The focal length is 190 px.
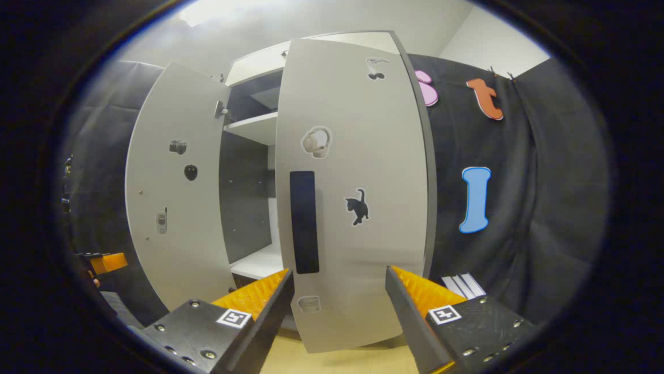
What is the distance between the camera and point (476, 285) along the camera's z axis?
355mm

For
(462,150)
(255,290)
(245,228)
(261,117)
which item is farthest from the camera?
(462,150)

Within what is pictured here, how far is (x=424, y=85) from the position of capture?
0.629m

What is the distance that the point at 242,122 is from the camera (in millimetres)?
426

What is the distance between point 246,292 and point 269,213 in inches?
23.53

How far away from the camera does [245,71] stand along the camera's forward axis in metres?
0.419

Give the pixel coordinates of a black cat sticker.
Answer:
(358,207)

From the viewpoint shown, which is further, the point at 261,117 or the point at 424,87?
the point at 424,87

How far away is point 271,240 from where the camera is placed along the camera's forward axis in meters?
0.674

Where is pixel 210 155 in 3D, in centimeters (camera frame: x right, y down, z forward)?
(-30.9, -9.4, 38.5)

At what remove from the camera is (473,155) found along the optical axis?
0.592 m

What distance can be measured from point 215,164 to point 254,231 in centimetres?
29.7

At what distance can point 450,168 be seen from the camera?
62.2cm

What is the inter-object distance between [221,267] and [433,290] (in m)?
0.508

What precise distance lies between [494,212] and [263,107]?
1.086 meters

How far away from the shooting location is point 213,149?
0.392 meters

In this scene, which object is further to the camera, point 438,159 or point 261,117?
point 438,159

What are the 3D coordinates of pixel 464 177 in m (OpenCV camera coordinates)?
(0.537, -0.052, 0.608)
